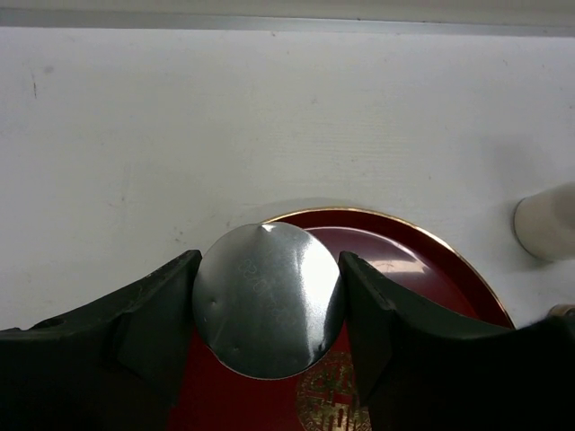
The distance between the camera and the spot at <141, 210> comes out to 29.9 centimetres.
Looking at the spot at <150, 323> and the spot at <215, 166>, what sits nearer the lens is the spot at <150, 323>.
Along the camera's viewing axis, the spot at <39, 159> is 30.1 centimetres out.
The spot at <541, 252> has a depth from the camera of 31.2 centimetres.
